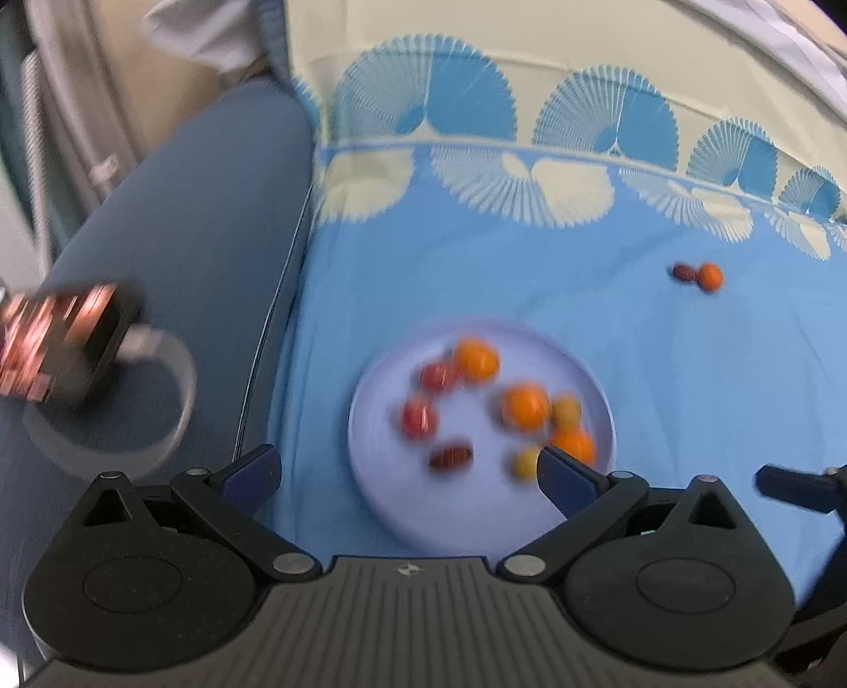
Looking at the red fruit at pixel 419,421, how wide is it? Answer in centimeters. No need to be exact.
My estimate is 3 cm.
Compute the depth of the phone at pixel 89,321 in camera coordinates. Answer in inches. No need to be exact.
About 6 in.
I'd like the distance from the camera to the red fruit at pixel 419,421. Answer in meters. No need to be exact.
Looks like 0.28 m.
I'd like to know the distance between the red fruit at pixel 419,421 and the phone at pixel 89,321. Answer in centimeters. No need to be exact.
My estimate is 22 cm.
